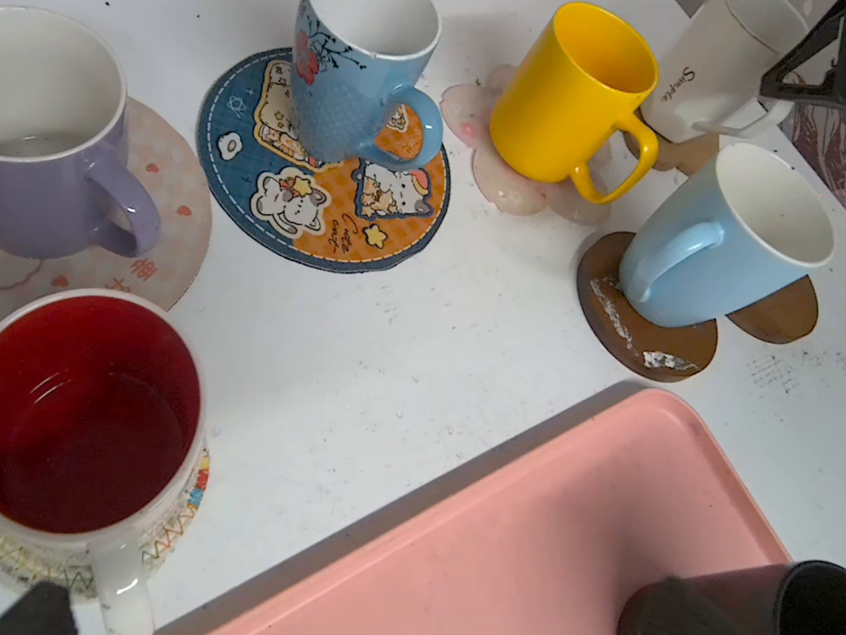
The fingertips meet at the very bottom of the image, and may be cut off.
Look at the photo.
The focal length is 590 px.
- Along the approach direction, how far must the gripper still advance to reach the red-inside white cup at x=80, y=427, in m?
- ~0.153 m
- The red-inside white cup at x=80, y=427 is to the right of the end effector, true?
- No
